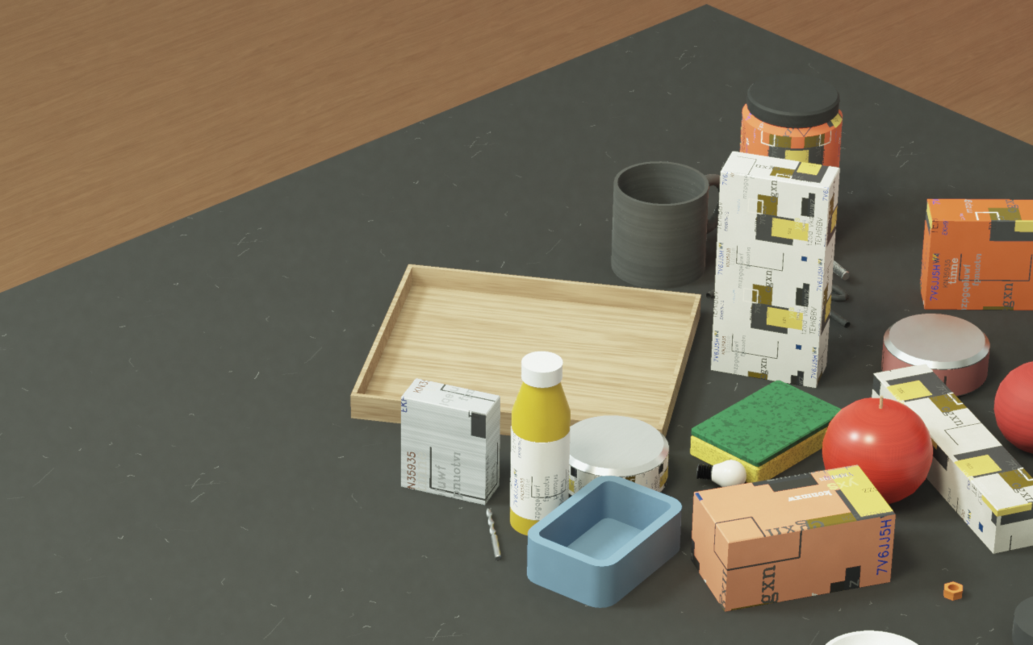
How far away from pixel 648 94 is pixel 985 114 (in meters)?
1.969

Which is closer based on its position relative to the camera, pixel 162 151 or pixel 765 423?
pixel 765 423

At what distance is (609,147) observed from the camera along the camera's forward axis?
3167mm

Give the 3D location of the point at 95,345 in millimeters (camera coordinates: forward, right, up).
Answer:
(2850, -343, -19)

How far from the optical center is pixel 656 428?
106.74 inches

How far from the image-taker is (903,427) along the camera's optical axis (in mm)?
2623

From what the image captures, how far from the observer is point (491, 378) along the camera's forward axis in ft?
9.211

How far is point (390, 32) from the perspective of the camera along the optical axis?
17.579ft

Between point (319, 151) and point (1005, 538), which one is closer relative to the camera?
point (1005, 538)

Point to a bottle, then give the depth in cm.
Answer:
[539,442], 257.3 cm

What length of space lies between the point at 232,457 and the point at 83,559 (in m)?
0.174

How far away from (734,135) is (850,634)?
814 mm

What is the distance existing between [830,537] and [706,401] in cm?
28.3

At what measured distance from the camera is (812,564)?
2538 mm

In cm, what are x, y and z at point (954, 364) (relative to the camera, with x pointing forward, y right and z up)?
(277.8, 34.7, -3.3)

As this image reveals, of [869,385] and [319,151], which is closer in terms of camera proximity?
[869,385]

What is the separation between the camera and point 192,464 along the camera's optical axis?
2696 mm

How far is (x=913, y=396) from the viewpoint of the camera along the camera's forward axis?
272.2cm
